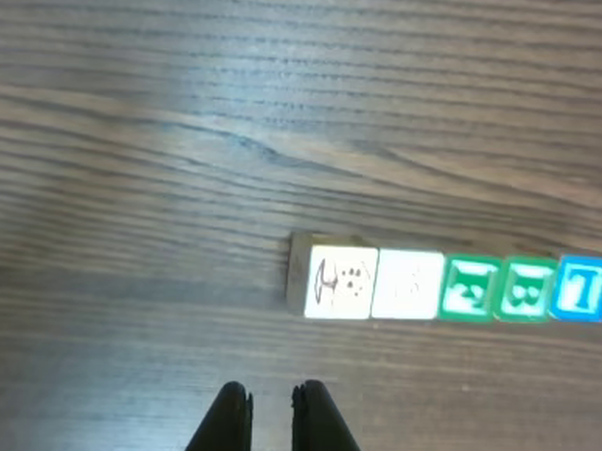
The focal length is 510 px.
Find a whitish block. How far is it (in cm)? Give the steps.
Pixel: (409, 269)
Endpoints: (405, 317), (411, 250)
Size in the image = sqrt((411 - 405)^2 + (317 - 250)^2) = 67 px
Real size: about 2.9 cm
Depth = focal length * real size / size in the image = 510 * 2.9 / 67 = 22.1 cm
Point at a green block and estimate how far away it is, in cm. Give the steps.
Pixel: (472, 269)
Endpoints: (463, 321), (475, 255)
Size in the image = sqrt((475 - 463)^2 + (321 - 255)^2) = 67 px
Real size: about 3.0 cm
Depth = focal length * real size / size in the image = 510 * 3.0 / 67 = 22.8 cm
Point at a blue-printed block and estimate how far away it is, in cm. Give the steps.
Pixel: (585, 277)
Endpoints: (577, 321), (590, 257)
Size in the image = sqrt((590 - 577)^2 + (321 - 257)^2) = 65 px
Real size: about 3.1 cm
Depth = focal length * real size / size in the image = 510 * 3.1 / 65 = 24.3 cm
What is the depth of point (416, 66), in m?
0.231
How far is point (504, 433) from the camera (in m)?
0.280
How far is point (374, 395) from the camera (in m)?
0.256
